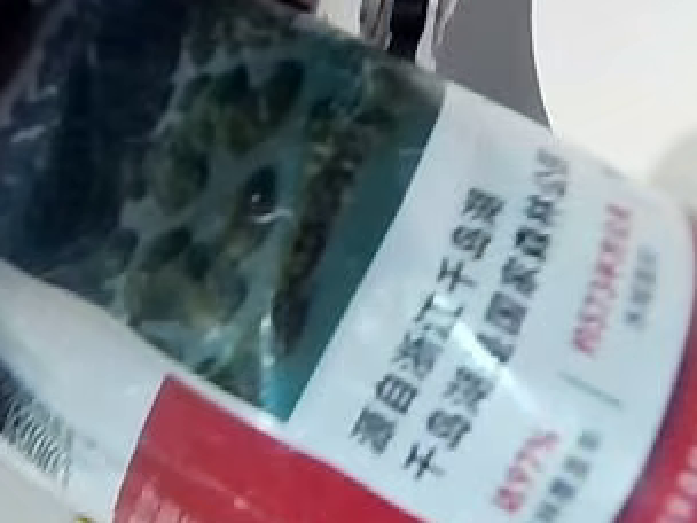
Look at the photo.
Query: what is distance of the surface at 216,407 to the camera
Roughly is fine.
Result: about 7 cm
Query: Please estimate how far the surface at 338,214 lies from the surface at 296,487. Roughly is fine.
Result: about 3 cm
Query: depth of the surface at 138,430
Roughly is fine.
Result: about 8 cm
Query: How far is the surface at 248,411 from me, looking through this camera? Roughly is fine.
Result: about 7 cm
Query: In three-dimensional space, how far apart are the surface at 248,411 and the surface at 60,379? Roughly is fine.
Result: about 2 cm
